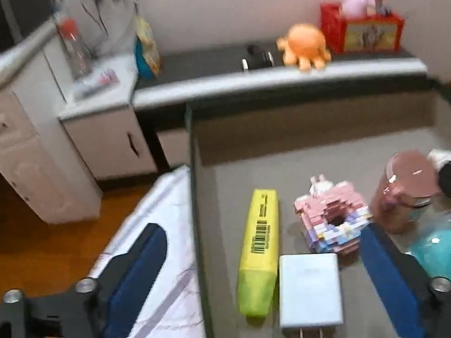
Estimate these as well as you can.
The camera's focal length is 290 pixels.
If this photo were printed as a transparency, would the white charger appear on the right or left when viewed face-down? left
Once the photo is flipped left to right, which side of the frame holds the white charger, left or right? left
